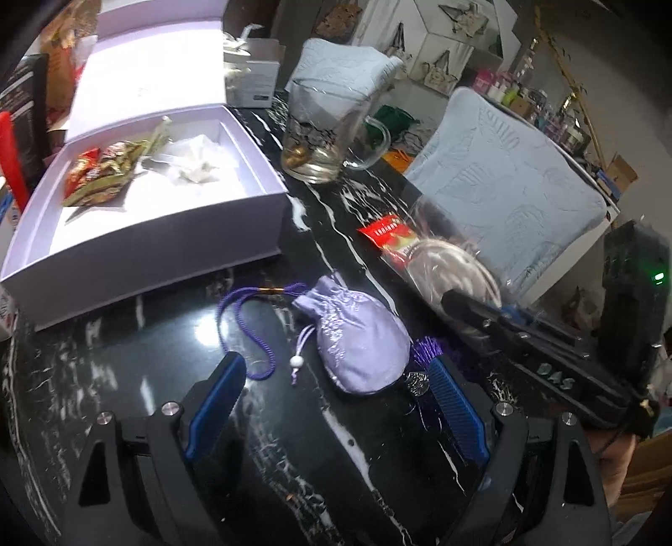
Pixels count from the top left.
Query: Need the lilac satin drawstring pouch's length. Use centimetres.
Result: ~7.4 centimeters.
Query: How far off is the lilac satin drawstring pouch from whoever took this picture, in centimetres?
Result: ~13.9 centimeters.
